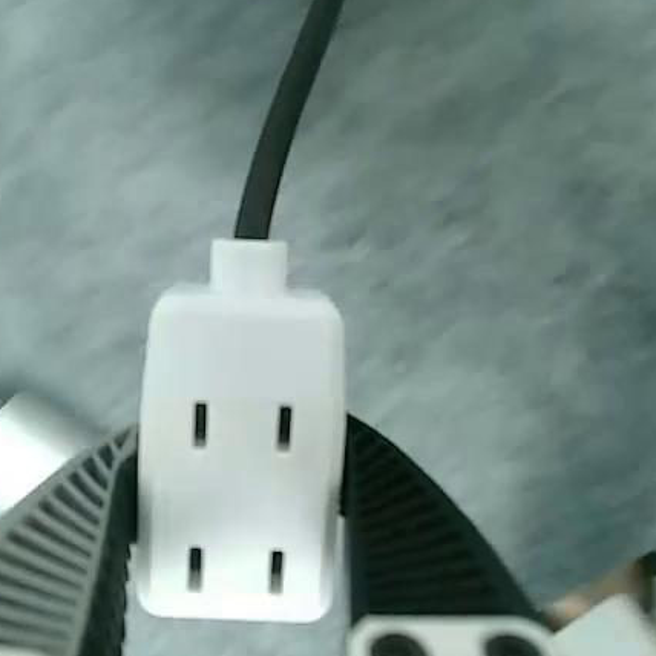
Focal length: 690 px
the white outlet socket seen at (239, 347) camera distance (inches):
4.2
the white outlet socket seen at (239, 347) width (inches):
1.3
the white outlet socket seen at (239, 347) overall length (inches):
2.4
